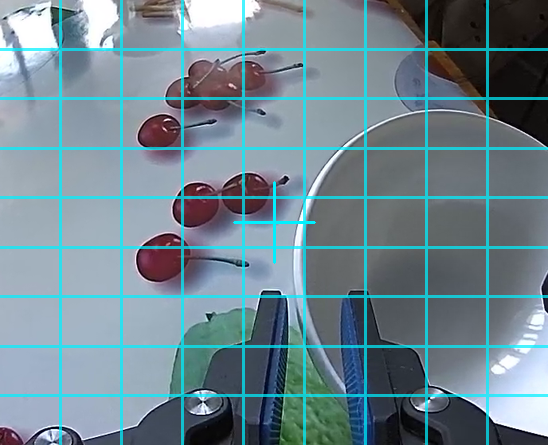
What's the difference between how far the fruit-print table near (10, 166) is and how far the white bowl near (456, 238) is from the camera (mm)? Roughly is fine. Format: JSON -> {"estimate_mm": 29}
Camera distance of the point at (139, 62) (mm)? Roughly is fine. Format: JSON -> {"estimate_mm": 223}
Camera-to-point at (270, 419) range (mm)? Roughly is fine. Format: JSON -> {"estimate_mm": 79}
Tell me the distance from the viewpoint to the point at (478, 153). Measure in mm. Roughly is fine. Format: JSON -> {"estimate_mm": 153}
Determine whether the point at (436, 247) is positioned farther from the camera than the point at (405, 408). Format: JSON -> {"estimate": true}
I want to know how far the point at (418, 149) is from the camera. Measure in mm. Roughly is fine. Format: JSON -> {"estimate_mm": 151}
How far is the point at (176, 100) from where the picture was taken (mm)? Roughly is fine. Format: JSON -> {"estimate_mm": 215}
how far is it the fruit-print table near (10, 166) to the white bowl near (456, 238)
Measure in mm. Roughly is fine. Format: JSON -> {"estimate_mm": 183}
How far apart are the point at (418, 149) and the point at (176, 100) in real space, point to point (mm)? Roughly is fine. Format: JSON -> {"estimate_mm": 116}
